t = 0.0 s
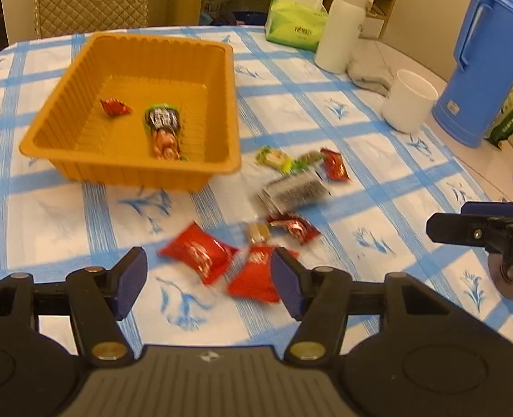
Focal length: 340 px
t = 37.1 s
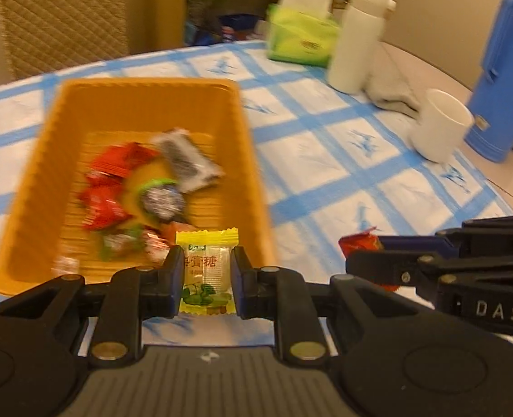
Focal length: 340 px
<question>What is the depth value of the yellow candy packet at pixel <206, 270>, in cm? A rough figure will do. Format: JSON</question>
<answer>{"value_cm": 15}</answer>
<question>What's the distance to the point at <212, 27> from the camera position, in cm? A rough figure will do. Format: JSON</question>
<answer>{"value_cm": 115}</answer>
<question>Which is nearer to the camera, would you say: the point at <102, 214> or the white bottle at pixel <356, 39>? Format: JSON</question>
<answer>{"value": "point at <102, 214>"}</answer>
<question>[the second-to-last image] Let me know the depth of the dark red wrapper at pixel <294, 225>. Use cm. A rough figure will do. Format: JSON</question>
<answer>{"value_cm": 34}</answer>
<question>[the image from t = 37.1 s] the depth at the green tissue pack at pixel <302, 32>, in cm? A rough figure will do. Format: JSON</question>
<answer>{"value_cm": 53}</answer>
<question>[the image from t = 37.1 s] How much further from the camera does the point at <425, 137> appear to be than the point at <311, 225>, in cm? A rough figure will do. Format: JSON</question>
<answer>{"value_cm": 9}</answer>
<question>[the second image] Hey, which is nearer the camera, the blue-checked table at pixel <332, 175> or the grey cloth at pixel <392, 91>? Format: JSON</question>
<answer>{"value": "blue-checked table"}</answer>
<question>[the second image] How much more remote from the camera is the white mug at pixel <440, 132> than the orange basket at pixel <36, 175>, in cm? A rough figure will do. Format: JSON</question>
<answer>{"value_cm": 17}</answer>
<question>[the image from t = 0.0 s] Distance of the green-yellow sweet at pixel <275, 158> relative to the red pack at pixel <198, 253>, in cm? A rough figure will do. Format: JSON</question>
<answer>{"value_cm": 17}</answer>
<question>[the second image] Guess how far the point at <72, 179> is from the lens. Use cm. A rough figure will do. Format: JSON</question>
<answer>{"value_cm": 32}</answer>
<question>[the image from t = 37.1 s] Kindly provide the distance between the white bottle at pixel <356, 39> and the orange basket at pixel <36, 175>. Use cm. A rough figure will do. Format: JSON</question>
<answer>{"value_cm": 48}</answer>
